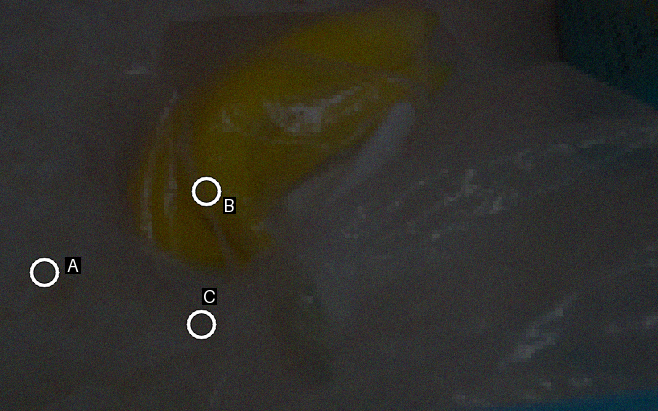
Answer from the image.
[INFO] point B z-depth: 18.5 cm
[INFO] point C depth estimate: 21.3 cm
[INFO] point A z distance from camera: 19.5 cm
